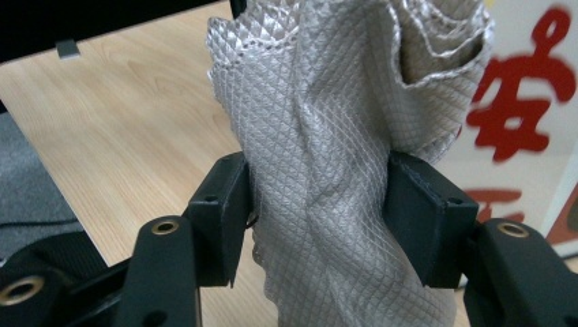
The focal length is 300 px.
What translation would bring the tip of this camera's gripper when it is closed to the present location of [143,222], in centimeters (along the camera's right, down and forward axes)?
(-10.1, 3.2, 7.6)

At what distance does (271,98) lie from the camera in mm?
85

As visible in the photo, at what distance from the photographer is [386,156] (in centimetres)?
8.9

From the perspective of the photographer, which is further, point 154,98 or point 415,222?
point 154,98

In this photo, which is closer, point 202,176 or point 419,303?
point 419,303

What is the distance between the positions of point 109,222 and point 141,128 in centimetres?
9.6

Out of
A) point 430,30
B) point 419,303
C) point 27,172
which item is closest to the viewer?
point 430,30

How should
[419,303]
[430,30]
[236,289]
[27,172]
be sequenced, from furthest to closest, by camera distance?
[27,172] > [236,289] > [419,303] > [430,30]

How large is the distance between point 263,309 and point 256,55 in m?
0.124

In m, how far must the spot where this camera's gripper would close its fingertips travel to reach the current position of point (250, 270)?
0.082

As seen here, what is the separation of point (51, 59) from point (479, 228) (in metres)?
0.448

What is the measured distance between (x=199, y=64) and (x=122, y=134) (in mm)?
129

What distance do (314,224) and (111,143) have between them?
0.719ft

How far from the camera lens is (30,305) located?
0.049m

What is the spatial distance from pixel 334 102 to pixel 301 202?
31 millimetres

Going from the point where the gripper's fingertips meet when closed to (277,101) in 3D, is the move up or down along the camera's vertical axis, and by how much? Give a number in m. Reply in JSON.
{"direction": "up", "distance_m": 0.024}

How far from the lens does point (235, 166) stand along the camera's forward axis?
0.090 m

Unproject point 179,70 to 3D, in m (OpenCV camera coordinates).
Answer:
(-0.121, -0.103, 0.328)

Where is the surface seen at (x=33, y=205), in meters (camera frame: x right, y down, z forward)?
(-0.817, 0.134, 0.941)

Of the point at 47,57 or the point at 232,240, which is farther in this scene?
the point at 47,57

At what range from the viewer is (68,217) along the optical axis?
912 mm

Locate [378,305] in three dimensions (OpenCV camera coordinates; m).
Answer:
(0.028, 0.045, 0.093)

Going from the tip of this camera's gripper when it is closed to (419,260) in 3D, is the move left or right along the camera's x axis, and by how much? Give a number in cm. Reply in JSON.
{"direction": "right", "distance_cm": 2.6}

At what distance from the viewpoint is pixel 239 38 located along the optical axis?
85 mm

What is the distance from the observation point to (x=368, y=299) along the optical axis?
92 millimetres

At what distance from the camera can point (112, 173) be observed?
218mm

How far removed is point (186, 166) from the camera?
0.223 meters
